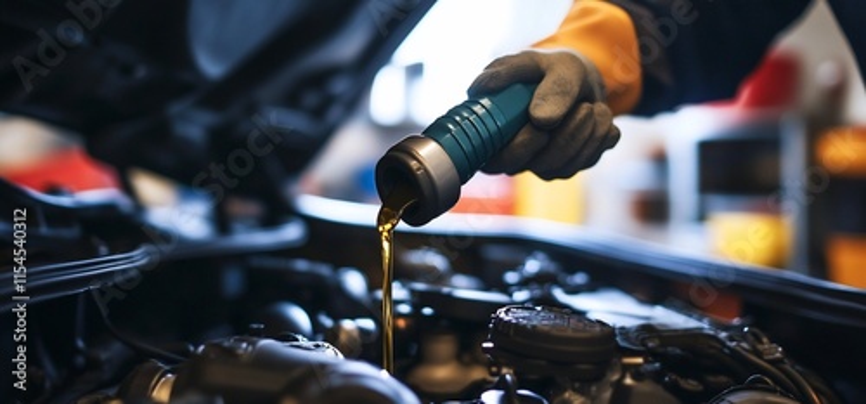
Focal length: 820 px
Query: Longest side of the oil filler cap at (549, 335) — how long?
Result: 8.6 cm
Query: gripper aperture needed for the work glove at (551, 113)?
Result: 11.3 cm
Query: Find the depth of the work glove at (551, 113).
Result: 67.0 cm
